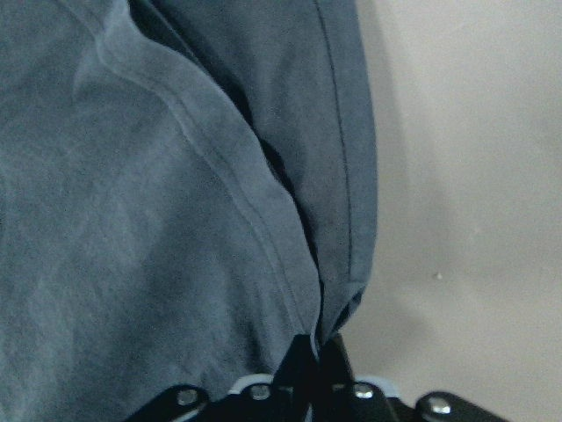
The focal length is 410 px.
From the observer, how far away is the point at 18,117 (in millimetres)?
169

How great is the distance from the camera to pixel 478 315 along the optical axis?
0.17 meters

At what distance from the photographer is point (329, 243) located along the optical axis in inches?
6.07

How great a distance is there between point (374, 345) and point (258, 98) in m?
0.12

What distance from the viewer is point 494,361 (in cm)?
17.3

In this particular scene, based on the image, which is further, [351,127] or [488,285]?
[488,285]

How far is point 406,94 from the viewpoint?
0.17 meters

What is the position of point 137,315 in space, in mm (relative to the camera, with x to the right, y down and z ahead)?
(-61, 45, 172)

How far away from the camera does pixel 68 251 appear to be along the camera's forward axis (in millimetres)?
173

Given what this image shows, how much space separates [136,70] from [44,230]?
0.08m

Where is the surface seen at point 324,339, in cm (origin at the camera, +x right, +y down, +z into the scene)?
(1.4, 4.4, 13.8)

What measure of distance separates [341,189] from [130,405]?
13.1cm

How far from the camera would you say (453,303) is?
0.17 m

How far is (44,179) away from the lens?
0.17 meters

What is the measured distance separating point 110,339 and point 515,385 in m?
0.17

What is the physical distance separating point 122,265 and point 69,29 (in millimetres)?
99

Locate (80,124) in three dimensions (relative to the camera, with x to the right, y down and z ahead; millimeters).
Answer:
(-84, -36, 170)

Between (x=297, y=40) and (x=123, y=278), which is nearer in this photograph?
(x=297, y=40)

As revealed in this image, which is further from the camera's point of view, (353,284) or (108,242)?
(108,242)

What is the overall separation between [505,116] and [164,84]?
0.455 feet

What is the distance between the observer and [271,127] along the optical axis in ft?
0.52
